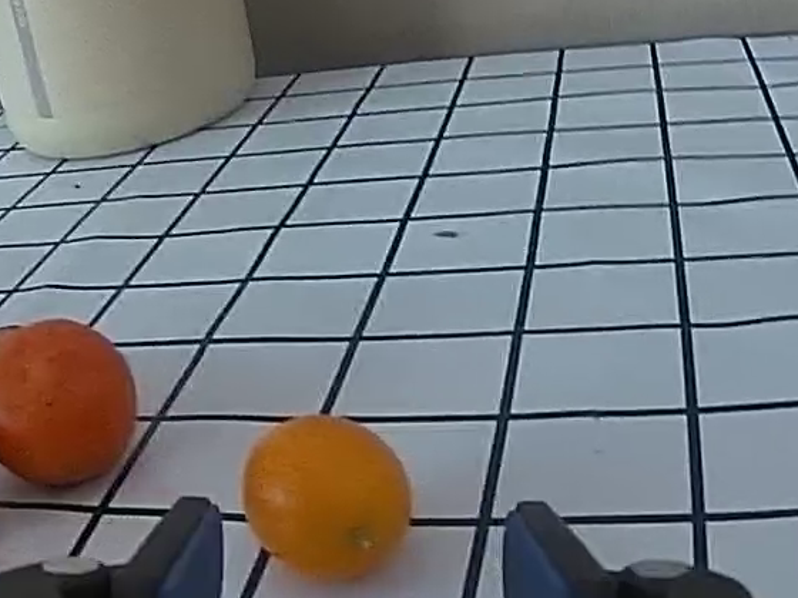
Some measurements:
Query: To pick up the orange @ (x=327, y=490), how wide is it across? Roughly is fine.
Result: approx. 3 centimeters
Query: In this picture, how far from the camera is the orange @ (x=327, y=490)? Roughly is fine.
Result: approx. 21 centimeters
